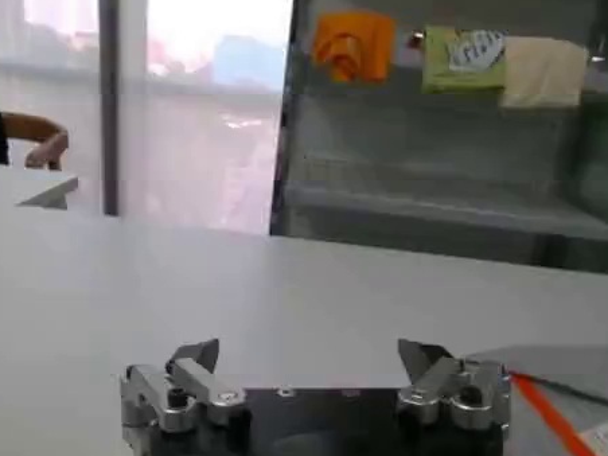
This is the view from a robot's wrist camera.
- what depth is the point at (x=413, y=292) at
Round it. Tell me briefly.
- Maybe 51 cm.
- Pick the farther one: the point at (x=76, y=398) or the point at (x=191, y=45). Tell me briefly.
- The point at (x=191, y=45) lies farther out.
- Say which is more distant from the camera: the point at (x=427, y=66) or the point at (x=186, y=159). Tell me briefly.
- The point at (x=186, y=159), by depth.
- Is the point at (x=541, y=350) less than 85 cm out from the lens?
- Yes
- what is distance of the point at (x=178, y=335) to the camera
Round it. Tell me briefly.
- 37 cm from the camera.
